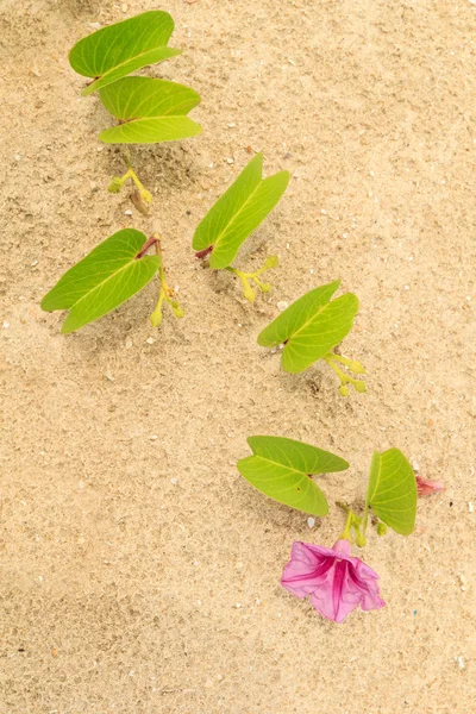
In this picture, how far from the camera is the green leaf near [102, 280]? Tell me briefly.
52.0 cm.
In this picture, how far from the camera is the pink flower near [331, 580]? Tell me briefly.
51.5 cm.
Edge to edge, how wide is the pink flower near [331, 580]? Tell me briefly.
About 5.0 cm.
